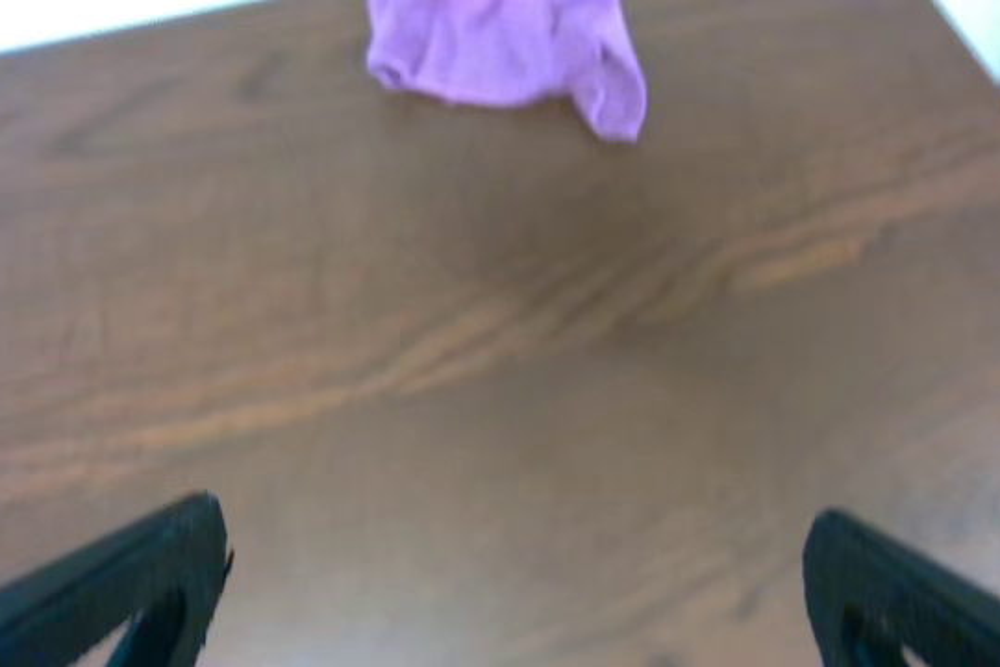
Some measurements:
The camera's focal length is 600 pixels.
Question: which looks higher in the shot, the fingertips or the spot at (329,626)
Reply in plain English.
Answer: In the shot, the fingertips appear higher than the spot at (329,626).

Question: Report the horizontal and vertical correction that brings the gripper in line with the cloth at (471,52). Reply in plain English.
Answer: Jog 3.4 centimeters to the left and 7.4 centimeters up.

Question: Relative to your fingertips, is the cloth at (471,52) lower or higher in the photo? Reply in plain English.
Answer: The cloth at (471,52) is higher in the photo.

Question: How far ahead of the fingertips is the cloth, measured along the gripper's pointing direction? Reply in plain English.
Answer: Around 41.9 centimeters to go.

